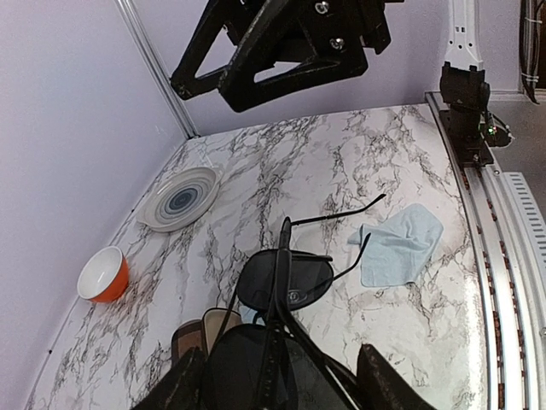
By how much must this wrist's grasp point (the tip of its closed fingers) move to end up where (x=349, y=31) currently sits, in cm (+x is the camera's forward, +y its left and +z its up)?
(2.8, -3.4, 14.2)

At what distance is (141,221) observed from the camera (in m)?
0.608

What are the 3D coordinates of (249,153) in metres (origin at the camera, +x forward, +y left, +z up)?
(0.664, 0.067, 0.135)

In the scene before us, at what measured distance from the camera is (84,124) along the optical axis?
0.562 meters

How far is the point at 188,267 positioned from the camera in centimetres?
46.3

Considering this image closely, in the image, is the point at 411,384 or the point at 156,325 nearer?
the point at 411,384

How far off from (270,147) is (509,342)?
0.586m

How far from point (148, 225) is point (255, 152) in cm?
29.0

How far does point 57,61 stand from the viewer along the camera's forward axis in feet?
1.544

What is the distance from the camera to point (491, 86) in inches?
21.59

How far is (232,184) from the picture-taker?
1.958ft

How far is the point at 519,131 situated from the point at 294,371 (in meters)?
0.642

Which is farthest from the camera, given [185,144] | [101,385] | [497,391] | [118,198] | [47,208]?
[185,144]

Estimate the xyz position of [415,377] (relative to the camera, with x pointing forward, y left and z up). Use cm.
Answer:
(24.3, -14.3, -17.3)

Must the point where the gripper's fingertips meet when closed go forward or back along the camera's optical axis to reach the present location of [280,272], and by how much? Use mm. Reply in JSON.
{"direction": "forward", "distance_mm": 40}

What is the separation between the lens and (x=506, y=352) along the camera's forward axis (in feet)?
0.719

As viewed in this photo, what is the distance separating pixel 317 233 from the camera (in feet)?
1.405

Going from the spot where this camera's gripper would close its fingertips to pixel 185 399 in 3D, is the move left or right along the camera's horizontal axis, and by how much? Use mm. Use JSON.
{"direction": "left", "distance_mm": 26}

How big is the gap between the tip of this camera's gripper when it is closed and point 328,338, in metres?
0.244

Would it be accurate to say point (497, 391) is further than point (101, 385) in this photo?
No

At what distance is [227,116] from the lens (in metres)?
0.854

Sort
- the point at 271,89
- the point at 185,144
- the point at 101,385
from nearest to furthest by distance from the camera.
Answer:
the point at 271,89 → the point at 101,385 → the point at 185,144

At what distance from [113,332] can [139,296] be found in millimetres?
81

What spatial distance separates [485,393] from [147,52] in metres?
1.035

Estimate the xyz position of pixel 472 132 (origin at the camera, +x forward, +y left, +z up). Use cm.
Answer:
(43.5, -35.6, 14.4)

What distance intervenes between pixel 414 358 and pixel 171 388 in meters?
0.283

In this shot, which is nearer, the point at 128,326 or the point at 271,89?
the point at 271,89
